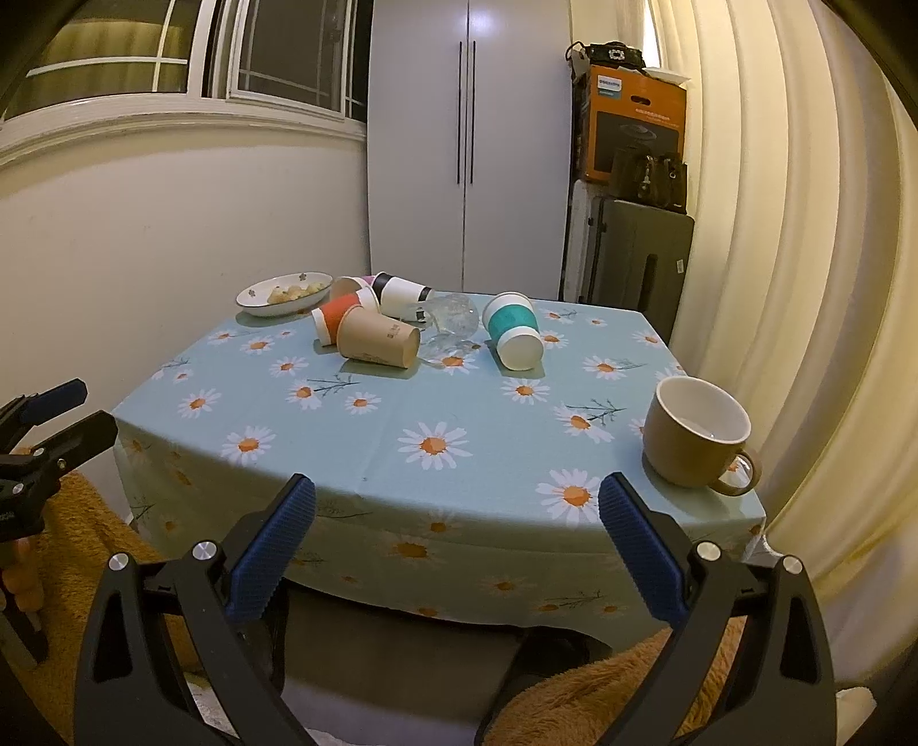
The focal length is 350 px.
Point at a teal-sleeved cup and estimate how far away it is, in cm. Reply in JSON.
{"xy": [508, 317], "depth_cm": 43.2}
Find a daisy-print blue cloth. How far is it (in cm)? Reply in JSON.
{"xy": [457, 477], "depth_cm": 28.7}
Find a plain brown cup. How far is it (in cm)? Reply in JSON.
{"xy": [693, 412], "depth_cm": 29.9}
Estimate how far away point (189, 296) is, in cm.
71.9
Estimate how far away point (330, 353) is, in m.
0.47
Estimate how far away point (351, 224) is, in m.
1.59
